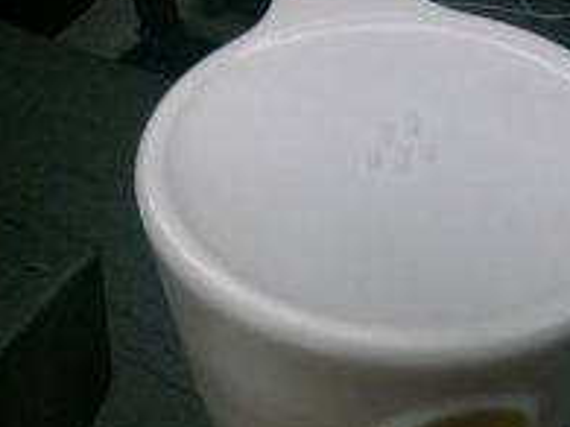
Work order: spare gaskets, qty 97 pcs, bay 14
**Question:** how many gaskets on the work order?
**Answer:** The work order lists 97 pcs of spare gaskets.

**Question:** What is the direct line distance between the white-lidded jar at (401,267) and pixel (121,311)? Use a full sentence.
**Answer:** Between the white-lidded jar at (401,267) and pixel (121,311), the distance is 6.5 inches.

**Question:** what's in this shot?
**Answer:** A blurry close-up of a round white container with small raised marks on its flat top, on a dark surface with a dark blocky object to the left.

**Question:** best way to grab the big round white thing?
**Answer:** Grip its sides gently, keep it upright.

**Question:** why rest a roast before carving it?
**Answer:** Resting lets the juices settle back into the meat so fewer run out when you cut it.

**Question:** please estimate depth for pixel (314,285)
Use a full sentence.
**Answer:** The distance between the lens and pixel (314,285) is 2.8 inches.

